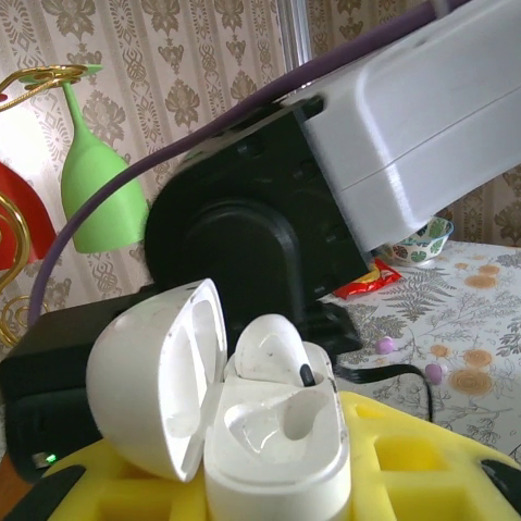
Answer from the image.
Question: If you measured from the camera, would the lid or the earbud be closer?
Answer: lid

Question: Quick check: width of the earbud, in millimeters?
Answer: 12

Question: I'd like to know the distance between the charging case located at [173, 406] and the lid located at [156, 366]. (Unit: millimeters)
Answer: 6

